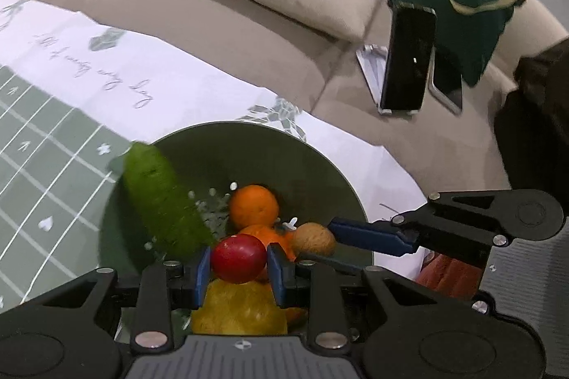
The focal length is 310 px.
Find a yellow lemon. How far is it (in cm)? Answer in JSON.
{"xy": [239, 308], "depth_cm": 17.4}
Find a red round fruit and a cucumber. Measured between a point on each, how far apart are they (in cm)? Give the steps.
Red round fruit: at (239, 258), depth ≈ 13.8 cm
Cucumber: at (163, 199), depth ≈ 19.4 cm
Difference across the image ≈ 5.5 cm
Depth difference = 19.4 − 13.8 = 5.6 cm
Total distance = √(difference across the image² + depth difference²) = √(5.5² + 5.6²) = 7.8 cm
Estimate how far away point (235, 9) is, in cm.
45.2
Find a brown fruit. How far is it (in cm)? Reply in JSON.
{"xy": [313, 238], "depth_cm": 17.0}
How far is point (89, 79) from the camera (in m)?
0.342
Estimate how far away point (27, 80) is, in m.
0.328
